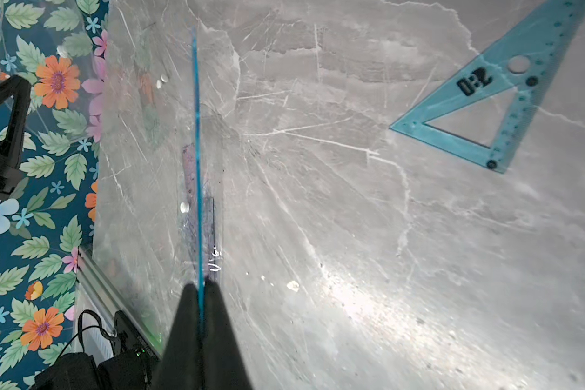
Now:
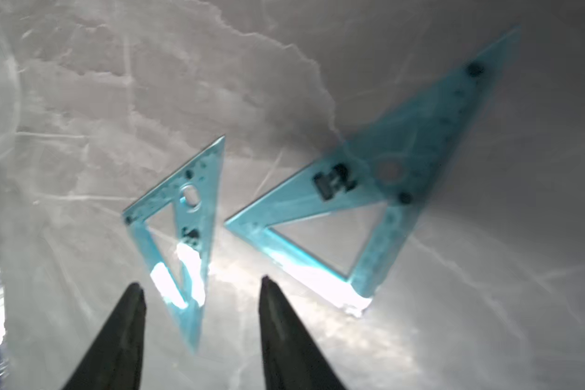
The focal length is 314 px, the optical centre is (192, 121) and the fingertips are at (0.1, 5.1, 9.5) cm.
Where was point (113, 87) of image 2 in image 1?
[306, 56]
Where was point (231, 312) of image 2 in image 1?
[398, 190]
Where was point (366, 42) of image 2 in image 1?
out of view
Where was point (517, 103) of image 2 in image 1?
out of view
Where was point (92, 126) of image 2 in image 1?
[291, 83]
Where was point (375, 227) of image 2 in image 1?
[510, 107]
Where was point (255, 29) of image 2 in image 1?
out of view
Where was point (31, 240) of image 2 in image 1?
[244, 166]
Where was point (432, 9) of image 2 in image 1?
out of view
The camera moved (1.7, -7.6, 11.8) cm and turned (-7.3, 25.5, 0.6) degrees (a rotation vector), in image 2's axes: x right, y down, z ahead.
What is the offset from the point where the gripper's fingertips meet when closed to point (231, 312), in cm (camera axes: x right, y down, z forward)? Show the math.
Match in image 1: (398, 190)
Lens distortion: small
Corrected for the turn = (398, 190) rotated by (7.3, -25.5, -0.6) degrees = (233, 140)
Shift in y = 140 − 312 = -172 px
Pixels from centre = 140 − 121 = 19 px
Depth = (focal length × move down − pixels from centre × move ahead) / shift = (314 × (-7.6) − 19 × 11.8) / (-172) = (-2386.4 − 224.2) / (-172) = -2610.6 / (-172) = 15.2 cm
Right of the camera ≈ 1.9 cm
Down from the camera ≈ 8.7 cm
From the fingertips = (right, down, depth) − fingertips = (1.9, 8.7, 15.2) − (0.1, 5.1, 9.5) = (1.8, 3.6, 5.7) cm
Between the fingers? no
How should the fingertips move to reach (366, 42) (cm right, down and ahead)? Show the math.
Match in image 1: out of view, so can't triangulate
Depth ≈ 12.3 cm
Right of the camera ≈ 6.8 cm
Down from the camera ≈ -2.9 cm
From the fingertips = (right, down, depth) − fingertips = (6.8, -2.9, 12.3) − (0.1, 5.1, 9.5) = (6.7, -8.0, 2.8) cm
Between the fingers? no
